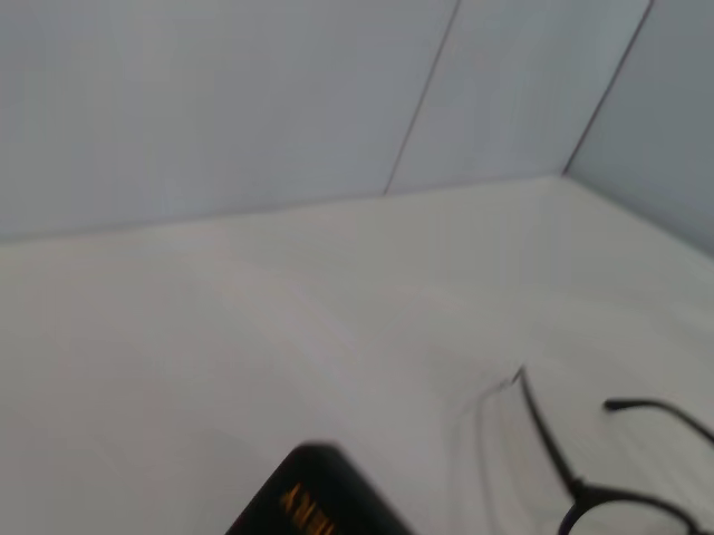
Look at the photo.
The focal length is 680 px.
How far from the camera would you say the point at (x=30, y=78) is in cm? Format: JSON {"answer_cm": 34.0}
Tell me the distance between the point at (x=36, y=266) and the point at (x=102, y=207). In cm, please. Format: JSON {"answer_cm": 5.5}
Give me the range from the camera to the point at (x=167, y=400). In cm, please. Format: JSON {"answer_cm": 33.3}
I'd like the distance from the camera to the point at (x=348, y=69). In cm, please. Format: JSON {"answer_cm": 48.9}
